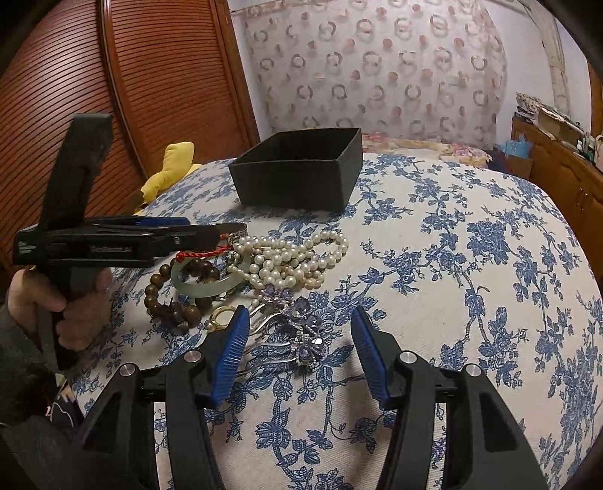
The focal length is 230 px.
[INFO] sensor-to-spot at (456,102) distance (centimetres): 129
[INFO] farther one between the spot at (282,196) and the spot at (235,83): spot at (235,83)
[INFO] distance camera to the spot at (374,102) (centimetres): 163
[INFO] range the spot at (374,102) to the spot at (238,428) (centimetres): 219
